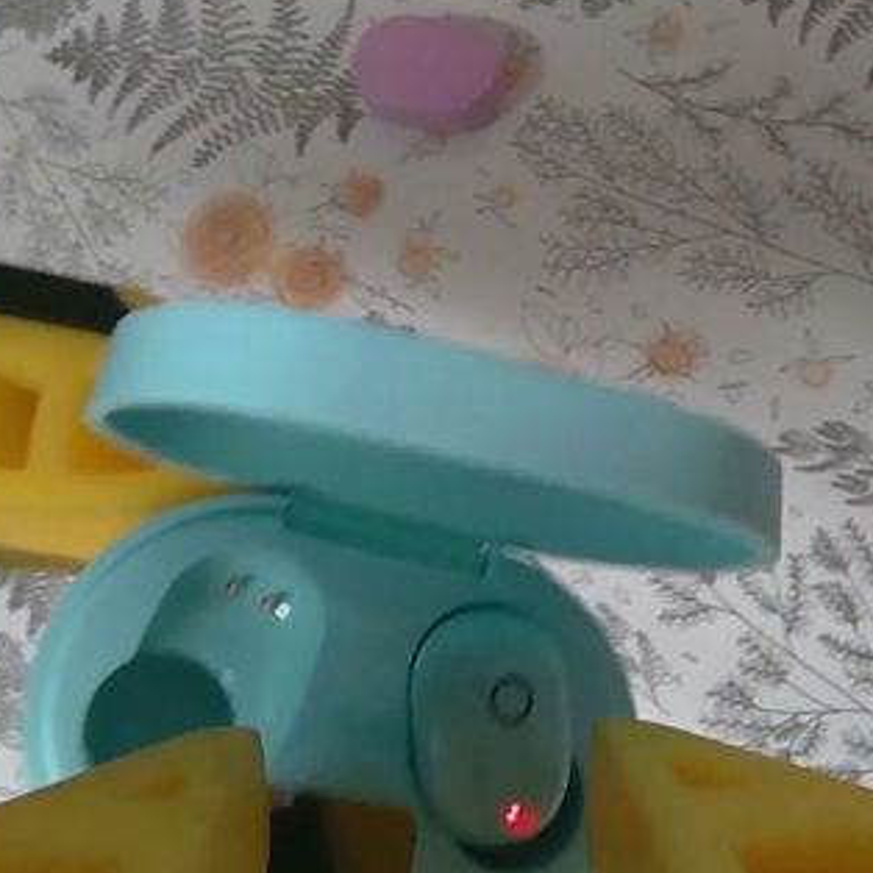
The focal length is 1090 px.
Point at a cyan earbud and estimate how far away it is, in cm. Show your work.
Position in the image: (496, 729)
Edge pixels: (475, 610), (508, 846)
Size in the image = √((508 − 475)² + (846 − 610)²) = 238 px
Physical size ≈ 2.2 cm
Depth = focal length × physical size / size in the image = 1090 × 2.2 / 238 = 10.1 cm
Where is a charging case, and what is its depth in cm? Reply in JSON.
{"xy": [95, 665], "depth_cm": 9.7}
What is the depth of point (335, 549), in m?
0.104
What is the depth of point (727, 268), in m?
0.394
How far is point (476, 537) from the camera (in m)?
0.110
